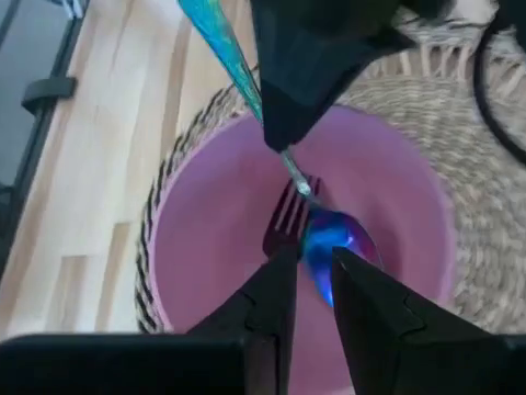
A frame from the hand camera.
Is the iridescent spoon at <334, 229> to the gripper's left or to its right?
right

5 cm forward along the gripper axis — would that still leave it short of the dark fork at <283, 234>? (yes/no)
Yes

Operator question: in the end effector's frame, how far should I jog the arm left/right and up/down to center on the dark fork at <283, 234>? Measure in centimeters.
1 to the left, then 4 down

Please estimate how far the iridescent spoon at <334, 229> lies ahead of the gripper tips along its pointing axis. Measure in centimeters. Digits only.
8

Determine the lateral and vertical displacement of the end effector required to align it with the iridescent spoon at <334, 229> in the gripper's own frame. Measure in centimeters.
2 to the right, then 3 down

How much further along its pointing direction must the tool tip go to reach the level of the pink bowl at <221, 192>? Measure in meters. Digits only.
0.12

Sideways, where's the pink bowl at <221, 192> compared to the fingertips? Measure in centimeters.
5 to the left

